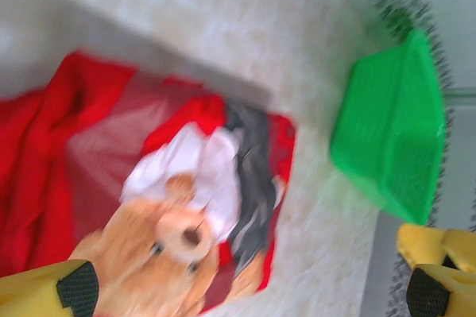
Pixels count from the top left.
In the tool frame, the red cloth at [40, 121] is offset from the fingertips by 12cm to the left, 2cm up and 9cm forward.
Moving straight along its axis, the tool tip reaches the level of the green basket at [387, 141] after 32cm.
To reach the green basket, the hand has to go right.
